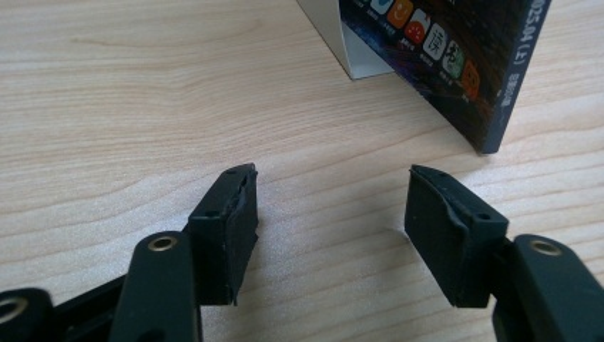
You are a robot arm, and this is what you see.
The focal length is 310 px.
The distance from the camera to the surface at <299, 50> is 162 mm.
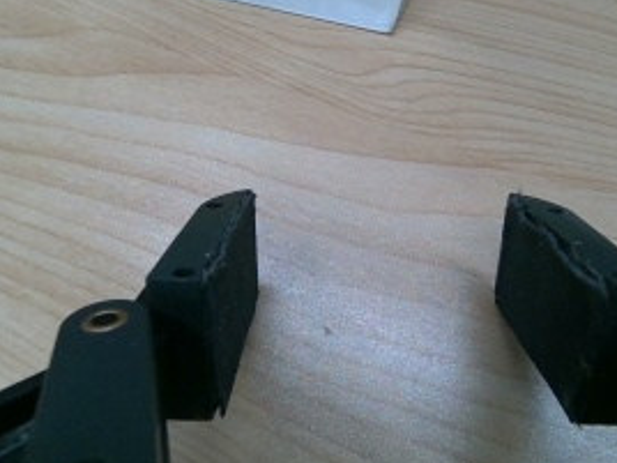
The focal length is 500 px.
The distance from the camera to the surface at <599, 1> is 167 mm.
